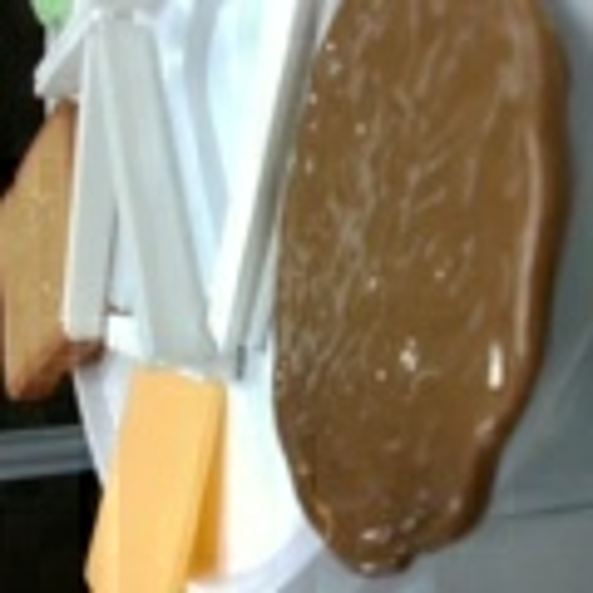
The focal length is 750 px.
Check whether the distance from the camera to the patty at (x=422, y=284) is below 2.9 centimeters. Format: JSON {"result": false}
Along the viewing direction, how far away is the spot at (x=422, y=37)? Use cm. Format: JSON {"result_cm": 7.6}
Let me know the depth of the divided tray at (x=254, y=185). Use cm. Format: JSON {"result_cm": 11.7}
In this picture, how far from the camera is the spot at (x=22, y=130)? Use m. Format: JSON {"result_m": 0.599}
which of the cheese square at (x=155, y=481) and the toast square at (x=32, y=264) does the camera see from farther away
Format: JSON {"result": "toast square"}
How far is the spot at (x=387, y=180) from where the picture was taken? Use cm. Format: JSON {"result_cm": 8.2}
